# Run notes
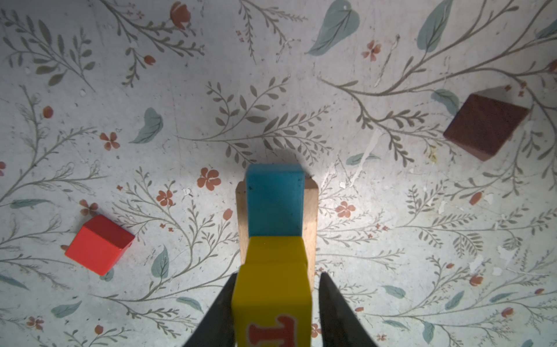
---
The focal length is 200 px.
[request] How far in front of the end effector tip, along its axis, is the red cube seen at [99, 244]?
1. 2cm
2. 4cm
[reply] 2
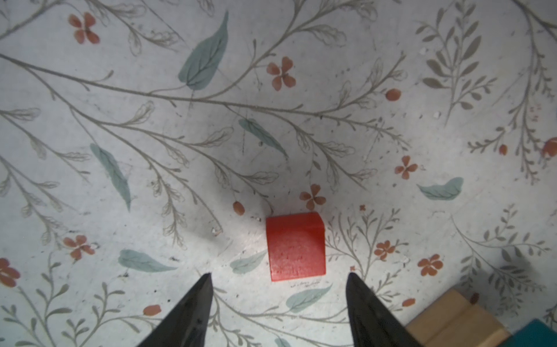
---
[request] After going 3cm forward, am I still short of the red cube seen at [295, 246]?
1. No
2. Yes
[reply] 1
